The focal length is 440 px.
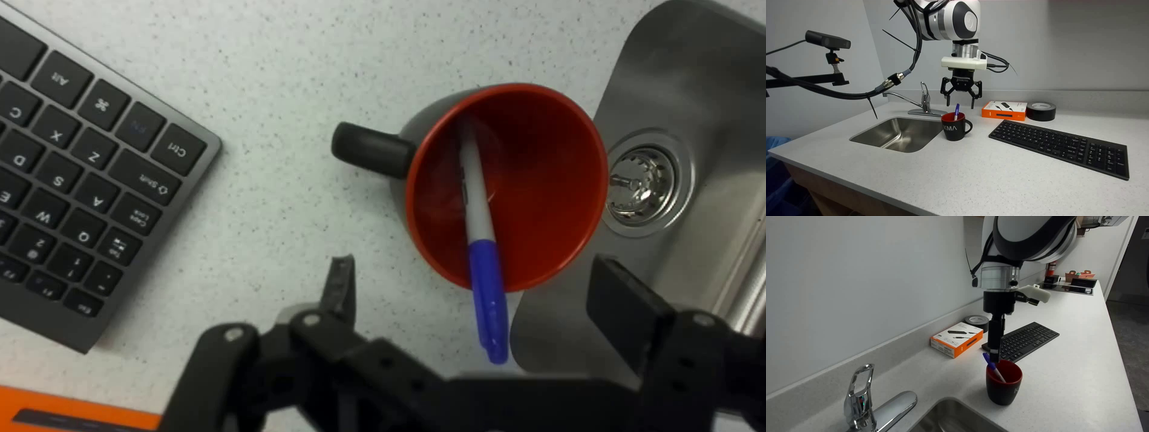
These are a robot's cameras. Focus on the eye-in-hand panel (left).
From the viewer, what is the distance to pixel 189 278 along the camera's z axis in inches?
10.06

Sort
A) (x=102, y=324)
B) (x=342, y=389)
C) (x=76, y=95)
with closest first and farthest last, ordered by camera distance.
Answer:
(x=342, y=389) < (x=76, y=95) < (x=102, y=324)

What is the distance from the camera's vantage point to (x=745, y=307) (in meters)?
0.492

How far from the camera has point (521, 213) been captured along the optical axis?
0.239m

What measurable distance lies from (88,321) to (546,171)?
0.817 feet

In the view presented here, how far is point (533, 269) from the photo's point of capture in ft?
0.661

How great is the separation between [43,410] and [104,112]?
0.168 meters

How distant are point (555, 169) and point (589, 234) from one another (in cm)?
4.0

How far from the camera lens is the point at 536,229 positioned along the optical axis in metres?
0.222

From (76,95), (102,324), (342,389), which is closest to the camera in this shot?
(342,389)

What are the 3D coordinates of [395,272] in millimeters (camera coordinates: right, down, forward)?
(8, 35, 277)

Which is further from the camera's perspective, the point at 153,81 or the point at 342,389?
the point at 153,81

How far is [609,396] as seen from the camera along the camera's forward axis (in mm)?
90

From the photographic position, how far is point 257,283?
0.263m

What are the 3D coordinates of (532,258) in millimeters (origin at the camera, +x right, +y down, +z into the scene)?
(70, 20, 209)

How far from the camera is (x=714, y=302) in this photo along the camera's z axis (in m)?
0.511

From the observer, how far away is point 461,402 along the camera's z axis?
7.8 centimetres

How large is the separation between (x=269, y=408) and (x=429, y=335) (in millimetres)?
189

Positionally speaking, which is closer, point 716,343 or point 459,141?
point 716,343

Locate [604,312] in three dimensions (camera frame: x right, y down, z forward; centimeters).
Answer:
(7.4, 3.2, 14.9)

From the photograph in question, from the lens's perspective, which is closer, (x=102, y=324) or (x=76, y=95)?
(x=76, y=95)

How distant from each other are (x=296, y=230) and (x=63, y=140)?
122 mm

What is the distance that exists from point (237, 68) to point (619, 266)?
0.201 metres
